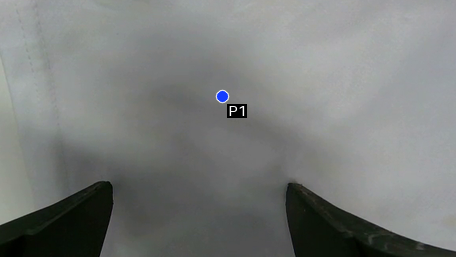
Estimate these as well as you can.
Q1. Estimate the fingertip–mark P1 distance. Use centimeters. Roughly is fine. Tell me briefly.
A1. Looks like 5 centimeters.

